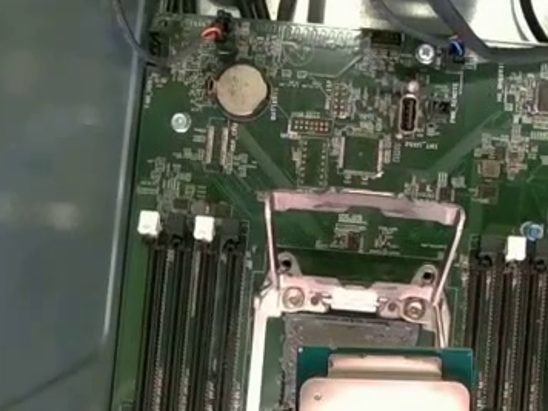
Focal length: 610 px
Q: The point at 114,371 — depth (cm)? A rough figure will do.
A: Approximately 25cm.
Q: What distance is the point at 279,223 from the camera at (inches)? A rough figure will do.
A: About 10in from the camera.
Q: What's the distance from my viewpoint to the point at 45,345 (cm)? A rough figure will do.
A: That's 20cm.
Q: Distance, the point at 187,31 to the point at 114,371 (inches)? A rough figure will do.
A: roughly 5in
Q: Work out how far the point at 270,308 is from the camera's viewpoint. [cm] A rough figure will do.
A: 24cm, roughly.
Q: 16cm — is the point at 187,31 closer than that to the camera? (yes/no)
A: No.
